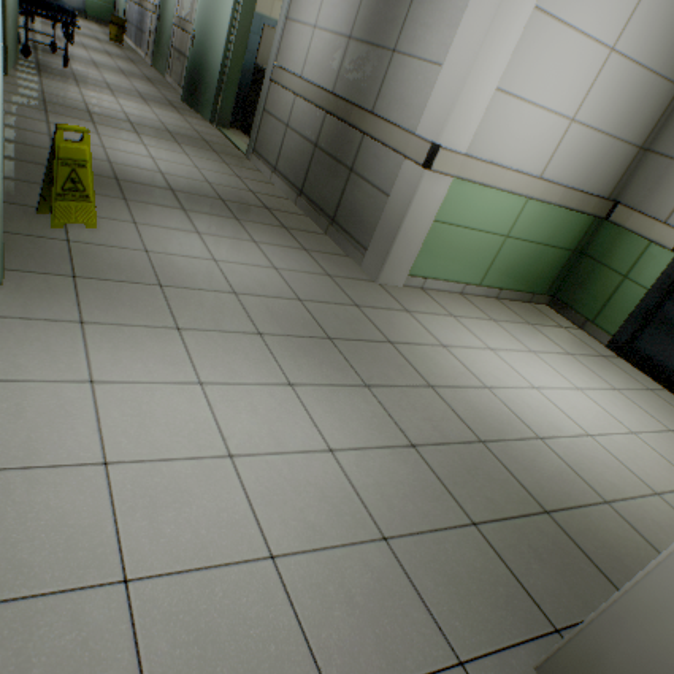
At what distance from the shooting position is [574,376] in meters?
4.28

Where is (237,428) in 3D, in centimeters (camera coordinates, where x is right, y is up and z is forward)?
(-45, -42, 222)

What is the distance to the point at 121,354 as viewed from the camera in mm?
2377

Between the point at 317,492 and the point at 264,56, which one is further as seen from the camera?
the point at 264,56

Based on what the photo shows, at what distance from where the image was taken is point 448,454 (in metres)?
2.65

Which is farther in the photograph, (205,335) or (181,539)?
(205,335)

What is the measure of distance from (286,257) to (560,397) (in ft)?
7.77

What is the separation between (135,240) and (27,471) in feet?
7.55

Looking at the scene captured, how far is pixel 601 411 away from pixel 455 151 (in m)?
2.22

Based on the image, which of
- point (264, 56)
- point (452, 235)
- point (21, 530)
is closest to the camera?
point (21, 530)

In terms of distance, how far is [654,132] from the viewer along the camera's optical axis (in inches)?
201

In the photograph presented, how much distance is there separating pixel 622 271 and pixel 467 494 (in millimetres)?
3750

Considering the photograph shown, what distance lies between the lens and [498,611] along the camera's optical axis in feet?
6.12

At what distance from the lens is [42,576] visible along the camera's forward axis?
133 cm

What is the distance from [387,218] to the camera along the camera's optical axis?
14.7 feet

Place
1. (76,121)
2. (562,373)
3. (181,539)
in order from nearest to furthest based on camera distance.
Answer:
1. (181,539)
2. (562,373)
3. (76,121)

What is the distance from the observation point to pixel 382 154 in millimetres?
4648

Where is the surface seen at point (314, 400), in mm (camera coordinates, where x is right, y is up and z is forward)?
(-124, -343, 2640)

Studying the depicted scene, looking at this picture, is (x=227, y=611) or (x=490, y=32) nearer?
(x=227, y=611)

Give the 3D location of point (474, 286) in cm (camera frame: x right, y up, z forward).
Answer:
(131, 46, 517)

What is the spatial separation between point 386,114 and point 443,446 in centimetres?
314

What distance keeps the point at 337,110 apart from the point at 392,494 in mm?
4168

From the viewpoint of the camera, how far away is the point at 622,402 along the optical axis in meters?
4.16
